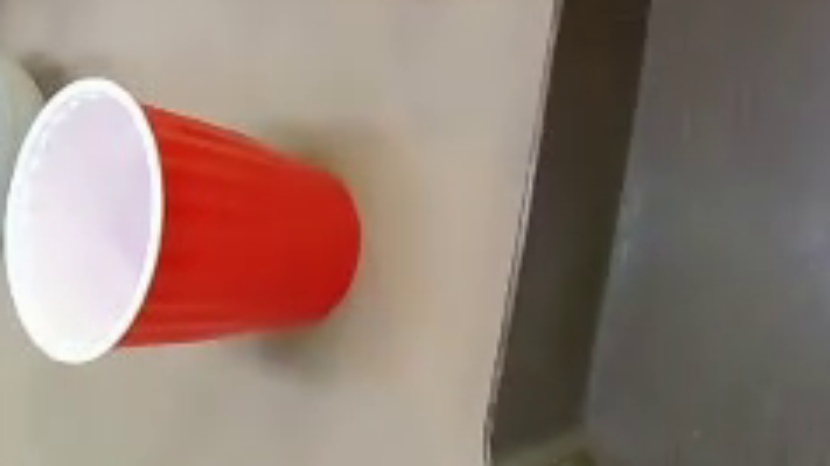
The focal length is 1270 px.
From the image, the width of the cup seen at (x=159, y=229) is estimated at 0.080m.
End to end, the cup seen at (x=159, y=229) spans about 0.126m.
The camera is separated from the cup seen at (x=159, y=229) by 0.398m.
